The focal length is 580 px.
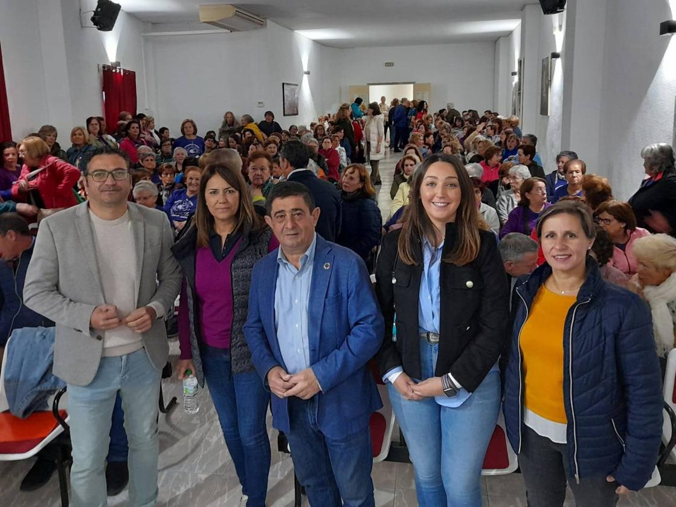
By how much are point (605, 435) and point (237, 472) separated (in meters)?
1.57

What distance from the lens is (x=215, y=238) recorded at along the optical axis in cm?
232

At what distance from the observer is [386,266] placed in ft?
6.48

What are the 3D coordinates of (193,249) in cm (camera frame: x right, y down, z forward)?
(-58, -1, 232)

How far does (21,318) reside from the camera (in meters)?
3.07

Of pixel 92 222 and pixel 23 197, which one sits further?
pixel 23 197

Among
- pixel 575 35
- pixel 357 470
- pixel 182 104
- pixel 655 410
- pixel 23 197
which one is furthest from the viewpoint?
pixel 182 104

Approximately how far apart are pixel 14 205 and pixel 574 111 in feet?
20.8

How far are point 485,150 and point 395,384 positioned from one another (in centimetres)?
556

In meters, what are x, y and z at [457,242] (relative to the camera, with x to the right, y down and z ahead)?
(0.39, -0.04, 1.88)

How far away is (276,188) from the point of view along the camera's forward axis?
6.79 feet

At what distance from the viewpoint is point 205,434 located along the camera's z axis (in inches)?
130

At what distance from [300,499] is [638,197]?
352 centimetres

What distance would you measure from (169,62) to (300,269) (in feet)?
41.9

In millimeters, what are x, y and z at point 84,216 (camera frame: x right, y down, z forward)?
(-944, -140, 2170)

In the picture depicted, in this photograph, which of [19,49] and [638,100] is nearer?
[638,100]

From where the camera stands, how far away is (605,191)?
4.21 m

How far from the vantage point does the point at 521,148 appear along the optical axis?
6463mm

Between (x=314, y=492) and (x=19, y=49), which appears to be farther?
(x=19, y=49)

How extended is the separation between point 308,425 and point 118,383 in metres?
0.76

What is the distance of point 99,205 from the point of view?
2193mm

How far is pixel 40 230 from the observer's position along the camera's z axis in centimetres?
213

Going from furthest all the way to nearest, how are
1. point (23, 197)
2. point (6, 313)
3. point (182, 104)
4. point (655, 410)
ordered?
1. point (182, 104)
2. point (23, 197)
3. point (6, 313)
4. point (655, 410)
